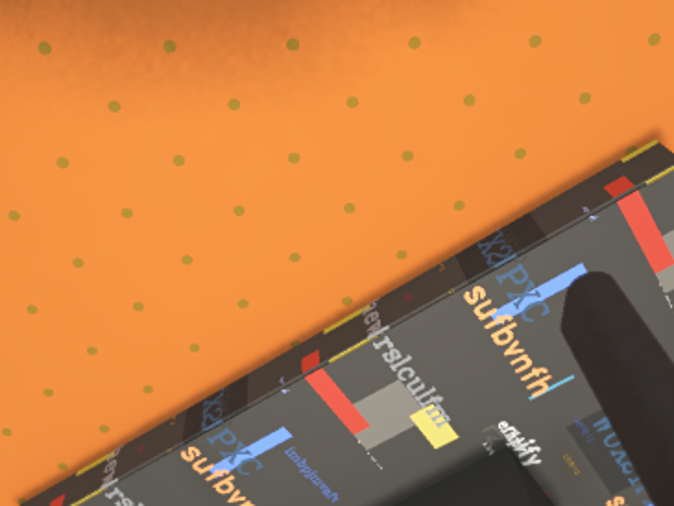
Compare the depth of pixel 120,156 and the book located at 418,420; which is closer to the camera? The closer one is pixel 120,156.
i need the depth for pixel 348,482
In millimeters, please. 252mm or so.
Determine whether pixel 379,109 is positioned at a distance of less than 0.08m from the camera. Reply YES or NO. NO.
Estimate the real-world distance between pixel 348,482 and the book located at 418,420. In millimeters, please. ~34mm
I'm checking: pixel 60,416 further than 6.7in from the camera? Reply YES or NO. YES.
